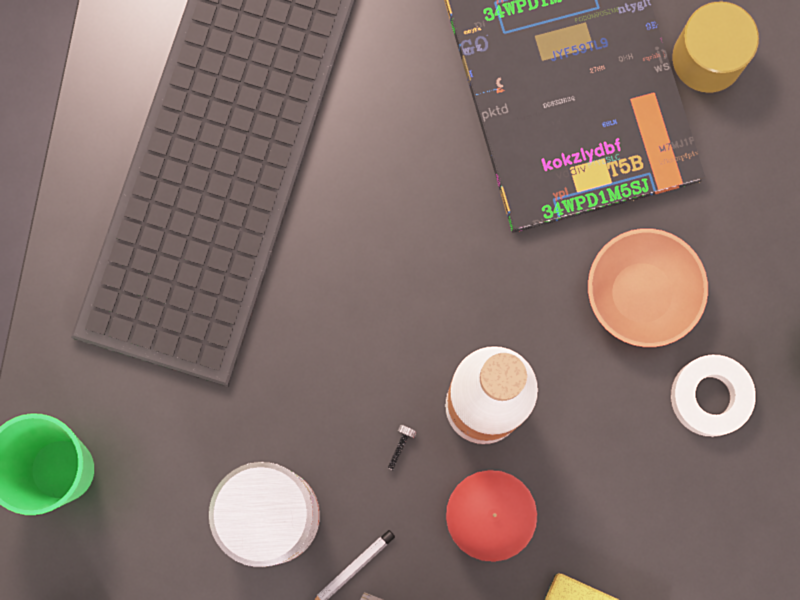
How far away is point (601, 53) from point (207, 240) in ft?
1.155

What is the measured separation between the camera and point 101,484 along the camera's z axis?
3.914 feet

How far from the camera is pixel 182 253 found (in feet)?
3.956

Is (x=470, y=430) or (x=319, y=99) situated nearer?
(x=470, y=430)

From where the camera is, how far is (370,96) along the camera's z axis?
124.2cm

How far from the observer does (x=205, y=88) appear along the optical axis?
1225 millimetres

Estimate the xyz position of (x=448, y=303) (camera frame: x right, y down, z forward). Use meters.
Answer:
(0.039, 0.003, 1.216)

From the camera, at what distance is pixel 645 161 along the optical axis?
1.217 m

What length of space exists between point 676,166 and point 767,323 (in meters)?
0.145

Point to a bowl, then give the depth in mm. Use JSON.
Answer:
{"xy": [648, 287], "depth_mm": 1214}

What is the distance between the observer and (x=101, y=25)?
125.0cm

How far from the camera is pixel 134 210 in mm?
1209

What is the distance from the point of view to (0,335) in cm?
199.5

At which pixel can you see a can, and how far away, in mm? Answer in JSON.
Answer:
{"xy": [263, 514], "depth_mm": 1081}

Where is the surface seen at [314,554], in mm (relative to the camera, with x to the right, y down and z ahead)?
(-67, 199, 1185)

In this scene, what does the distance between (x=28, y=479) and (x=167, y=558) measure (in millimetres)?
124

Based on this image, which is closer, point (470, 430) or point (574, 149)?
point (470, 430)

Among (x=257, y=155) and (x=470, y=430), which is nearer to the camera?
(x=470, y=430)

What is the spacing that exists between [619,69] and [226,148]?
0.323 m
